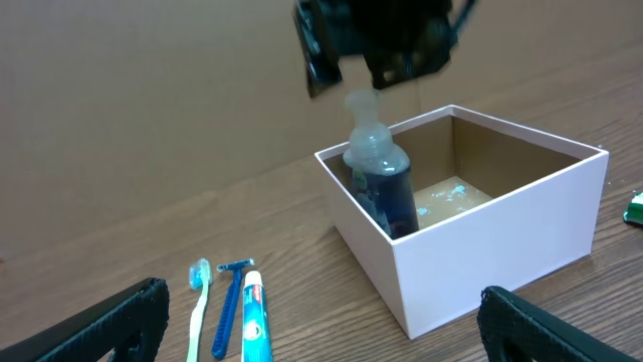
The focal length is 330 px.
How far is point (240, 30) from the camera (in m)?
0.514
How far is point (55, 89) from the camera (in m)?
0.484
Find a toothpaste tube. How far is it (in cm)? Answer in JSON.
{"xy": [255, 347], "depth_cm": 27.0}
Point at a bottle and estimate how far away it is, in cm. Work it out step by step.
Position in the image: (376, 160)
Opposite edges: (350, 170), (407, 157)
Apparent span = sqrt((407 - 350)^2 + (170 - 157)^2) = 58 px
Actual span ≈ 5.4 cm
Distance from the camera = focal length * actual span / apparent span = 330 * 5.4 / 58 = 30.7 cm
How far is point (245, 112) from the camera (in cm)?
57.0
